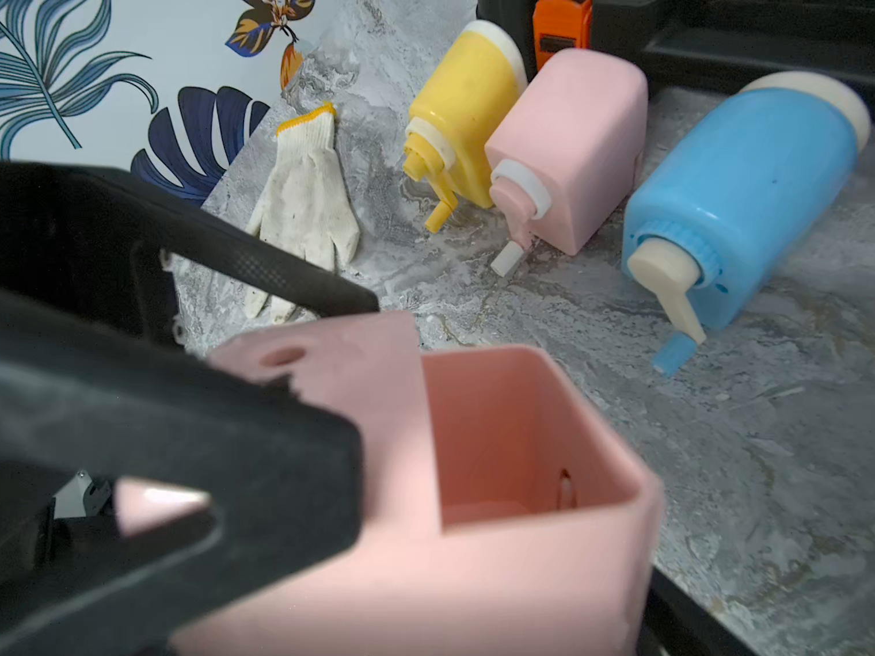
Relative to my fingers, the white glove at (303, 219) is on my left.
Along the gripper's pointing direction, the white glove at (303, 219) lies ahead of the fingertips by 30.2 cm.
